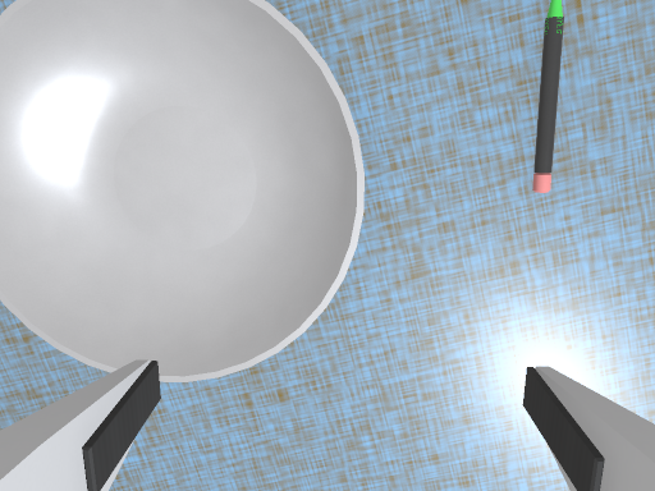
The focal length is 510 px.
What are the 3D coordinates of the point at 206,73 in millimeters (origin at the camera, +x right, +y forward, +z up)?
(-55, 231, 79)

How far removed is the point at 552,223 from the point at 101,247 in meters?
0.223

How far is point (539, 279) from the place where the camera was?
0.257 m

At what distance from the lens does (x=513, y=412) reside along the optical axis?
27.5cm

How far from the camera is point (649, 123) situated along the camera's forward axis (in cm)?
23.7

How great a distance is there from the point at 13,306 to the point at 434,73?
215 millimetres

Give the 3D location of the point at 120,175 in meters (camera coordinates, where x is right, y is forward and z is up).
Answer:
(-0.101, 0.247, 0.034)

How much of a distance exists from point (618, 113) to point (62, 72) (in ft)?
0.831

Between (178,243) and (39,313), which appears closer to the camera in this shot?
(39,313)

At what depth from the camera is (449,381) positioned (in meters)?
0.272

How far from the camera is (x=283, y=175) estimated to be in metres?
0.242

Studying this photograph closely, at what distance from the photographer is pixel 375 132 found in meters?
0.242

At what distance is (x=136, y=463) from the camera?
0.952 ft

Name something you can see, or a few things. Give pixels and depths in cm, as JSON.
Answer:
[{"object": "bowl", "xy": [172, 180], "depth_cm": 24.7}, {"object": "pen", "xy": [548, 97], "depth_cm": 22.8}]

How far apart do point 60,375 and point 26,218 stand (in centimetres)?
9.6

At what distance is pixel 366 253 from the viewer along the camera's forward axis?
0.256m

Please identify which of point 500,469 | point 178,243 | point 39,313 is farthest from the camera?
point 500,469
